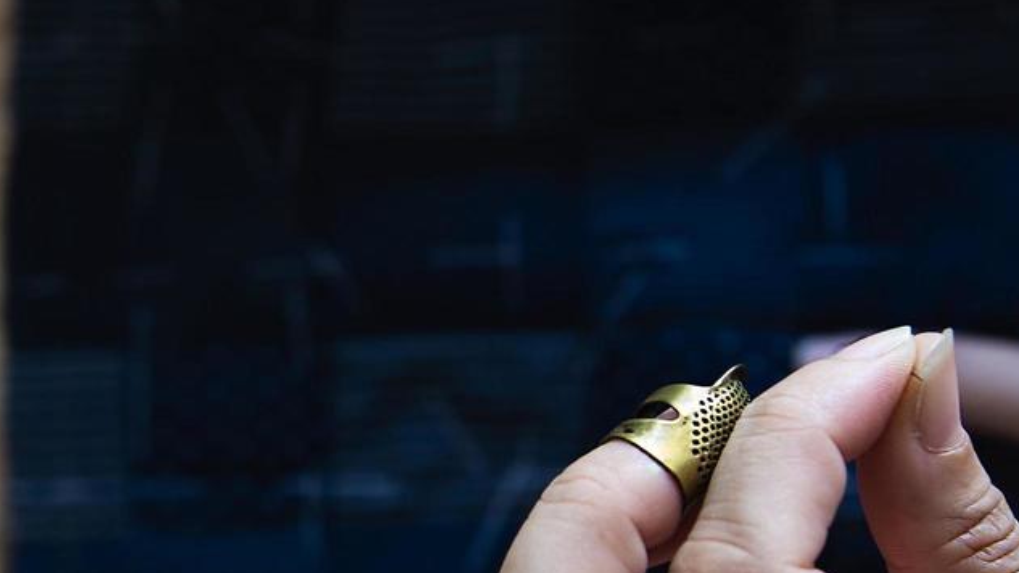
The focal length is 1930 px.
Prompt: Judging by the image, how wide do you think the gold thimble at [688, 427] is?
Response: 1.7 cm.

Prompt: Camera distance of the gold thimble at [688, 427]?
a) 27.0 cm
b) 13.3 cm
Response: a

